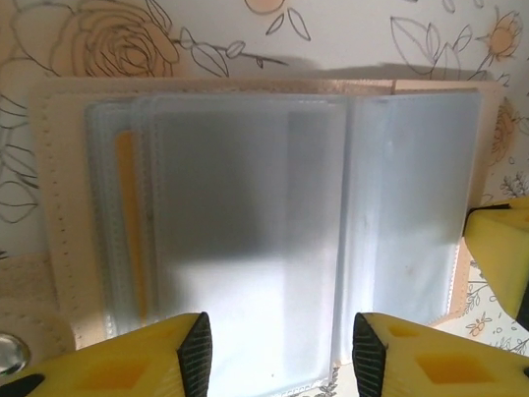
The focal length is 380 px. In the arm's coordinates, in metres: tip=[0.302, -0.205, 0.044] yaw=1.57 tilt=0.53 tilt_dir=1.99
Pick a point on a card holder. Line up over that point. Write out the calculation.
Card holder: at (253, 199)
Going straight down, the gripper lands at: (250, 295)
Error right in the image ≈ 0.001 m
Error up in the image ≈ 0.029 m
Image right, in the arm's axes = (cos(yaw), sin(yaw)) = (cos(1.57), sin(1.57)) = (0.001, 1.000)
Image up, in the arm's axes = (-sin(yaw), cos(yaw)) = (-1.000, 0.001)
Move = error right · image right + error up · image up = 0.001 · (0.001, 1.000) + 0.029 · (-1.000, 0.001) = (-0.029, 0.001) m
Goal = tip + move = (0.302, -0.205) + (-0.029, 0.001) = (0.273, -0.204) m
Length of the move = √((-0.029)² + 0.001²) = 0.029 m
Lined up already (within 0.02 m)? 0.029 ≥ 0.02, so no
